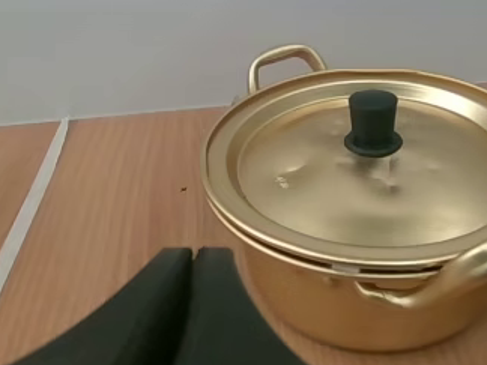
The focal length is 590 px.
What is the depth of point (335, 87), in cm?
35.2
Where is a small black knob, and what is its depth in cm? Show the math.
Position in the image: (372, 123)
Edges: (373, 89), (373, 158)
Span in the image = 158 - 89 = 69 px
Physical span ≈ 3.4 cm
Distance = focal length · physical span / span in the image = 590 · 3.4 / 69 = 29.1 cm
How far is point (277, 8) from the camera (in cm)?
46.0
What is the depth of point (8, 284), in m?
0.331
